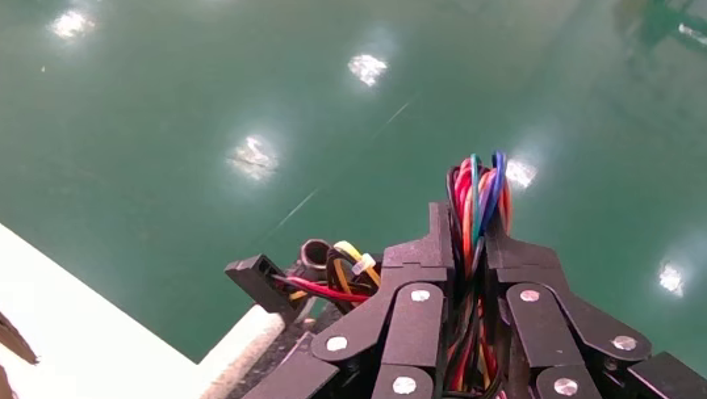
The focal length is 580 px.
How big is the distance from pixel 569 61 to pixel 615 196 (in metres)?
0.942

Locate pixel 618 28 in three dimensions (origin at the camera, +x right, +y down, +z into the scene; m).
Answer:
(1.644, -1.070, 3.402)

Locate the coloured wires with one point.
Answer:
[476, 188]

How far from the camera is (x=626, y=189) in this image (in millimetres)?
2330

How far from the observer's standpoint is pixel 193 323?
1.405 metres

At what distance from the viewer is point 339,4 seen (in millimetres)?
2502

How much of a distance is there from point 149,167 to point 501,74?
1.616 meters

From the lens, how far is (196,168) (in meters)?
1.705

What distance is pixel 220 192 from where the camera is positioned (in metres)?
1.675

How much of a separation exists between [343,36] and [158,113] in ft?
2.883

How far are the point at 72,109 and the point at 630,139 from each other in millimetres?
2269

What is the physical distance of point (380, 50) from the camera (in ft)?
7.799

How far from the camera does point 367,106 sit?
2.114 m

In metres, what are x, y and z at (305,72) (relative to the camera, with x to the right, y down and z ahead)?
(-0.166, -0.458, 2.125)

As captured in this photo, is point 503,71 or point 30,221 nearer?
point 30,221

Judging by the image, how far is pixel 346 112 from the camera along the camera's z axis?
2.064 metres

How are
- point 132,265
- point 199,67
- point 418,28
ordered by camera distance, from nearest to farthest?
point 132,265, point 199,67, point 418,28

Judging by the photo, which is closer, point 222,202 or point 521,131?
point 222,202
